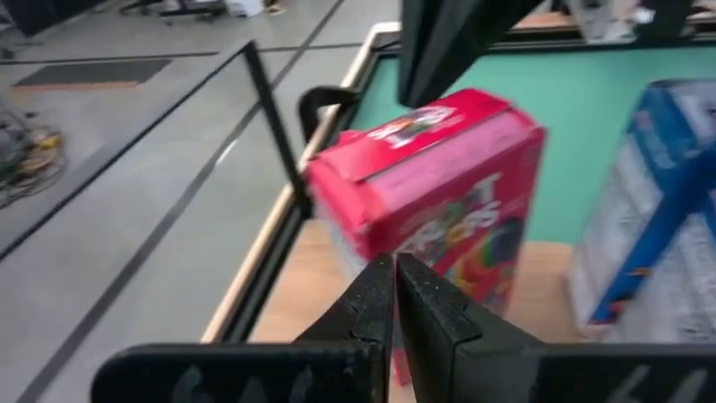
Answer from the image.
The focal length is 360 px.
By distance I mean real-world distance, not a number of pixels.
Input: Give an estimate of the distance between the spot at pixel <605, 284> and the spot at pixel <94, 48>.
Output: 4.56 metres
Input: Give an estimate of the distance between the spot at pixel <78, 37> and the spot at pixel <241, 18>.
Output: 1.86 metres
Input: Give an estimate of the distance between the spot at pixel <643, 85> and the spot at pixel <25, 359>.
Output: 1.84 metres
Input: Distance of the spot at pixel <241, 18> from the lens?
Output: 3.52 metres
